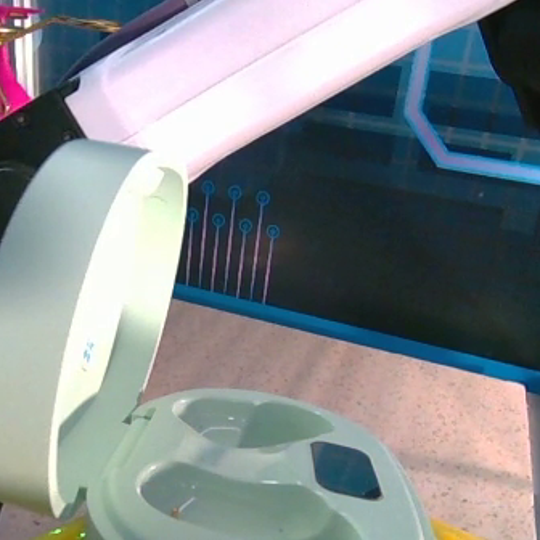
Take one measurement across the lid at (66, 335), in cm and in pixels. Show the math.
Actual size ≈ 4.4 cm
Edge pixels: (19, 504), (119, 147)
Size in the image = √((119 - 19)² + (504 - 147)²) = 371 px
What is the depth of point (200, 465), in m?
0.073
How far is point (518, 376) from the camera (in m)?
0.711
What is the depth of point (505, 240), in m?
0.679
